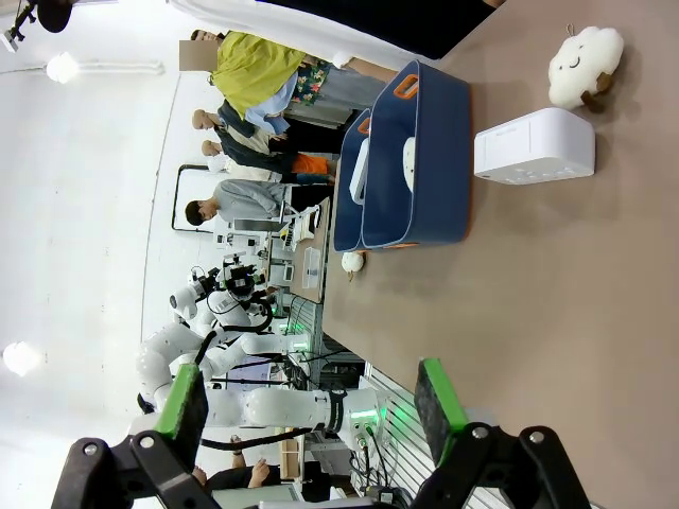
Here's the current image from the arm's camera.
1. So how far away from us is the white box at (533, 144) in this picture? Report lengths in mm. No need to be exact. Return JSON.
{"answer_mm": 298}
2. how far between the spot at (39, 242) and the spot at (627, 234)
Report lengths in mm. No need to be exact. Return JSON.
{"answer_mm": 5681}
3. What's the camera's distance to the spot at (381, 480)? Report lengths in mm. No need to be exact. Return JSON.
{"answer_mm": 1010}
